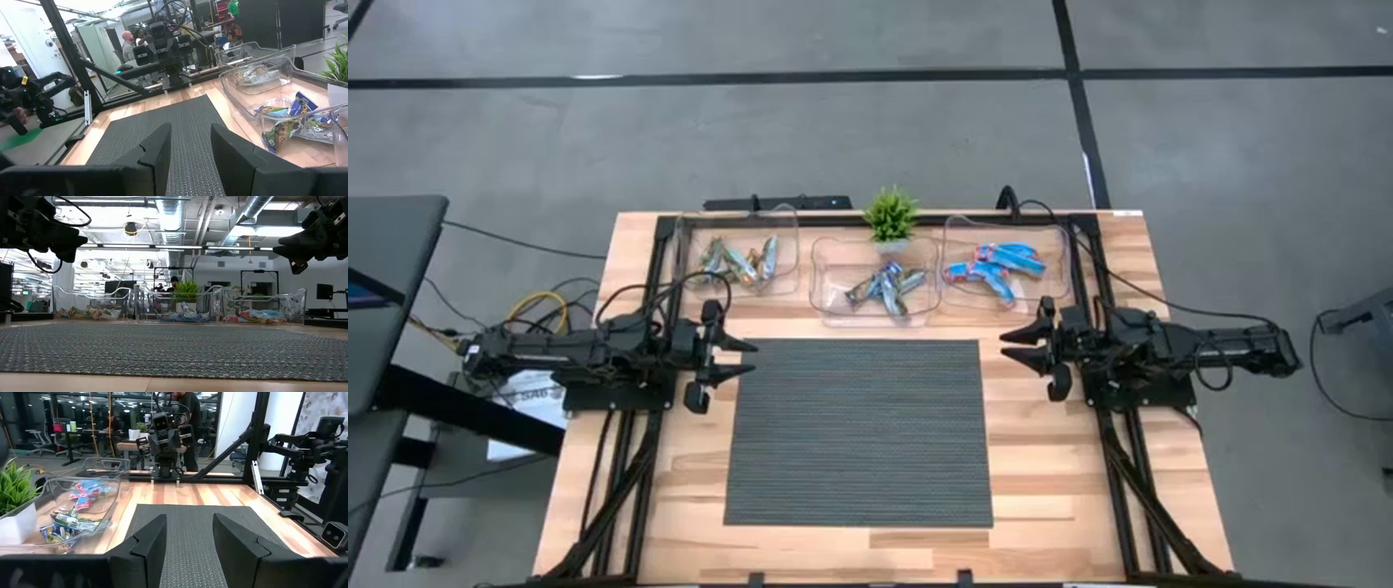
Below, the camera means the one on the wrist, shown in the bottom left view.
Distance from pixel (32, 409) to the bright blue bars @ (86, 491)?
About 200.4in.

Where along the depth axis is pixel (168, 491), counting from the camera?
About 26.1in.

depth from camera for the bright blue bars @ (86, 491)
About 21.8in.

If you measured from the camera, would pixel (126, 522) or pixel (246, 545) be closer?
Pixel (246, 545).

Report the depth value at pixel (279, 516).
About 20.2in.

depth of pixel (309, 546)
About 15.2in.

Give me the depth of pixel (249, 481).
About 30.4in.

Camera-to-pixel (32, 409) range?
About 161.5in.

